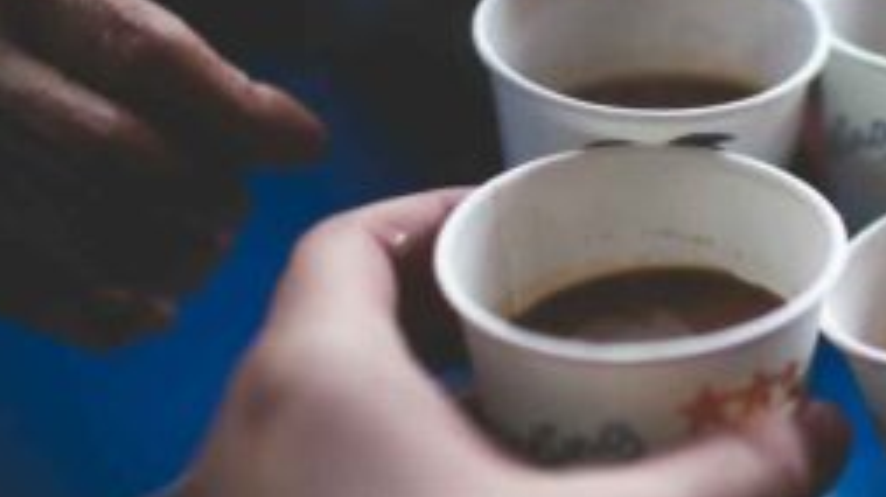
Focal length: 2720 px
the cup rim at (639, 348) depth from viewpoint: 17.7 inches
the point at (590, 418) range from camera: 18.0 inches
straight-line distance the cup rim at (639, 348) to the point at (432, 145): 9.6 inches
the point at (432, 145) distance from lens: 26.8 inches
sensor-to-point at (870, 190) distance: 22.9 inches
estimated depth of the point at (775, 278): 20.2 inches
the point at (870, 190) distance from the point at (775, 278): 2.9 inches
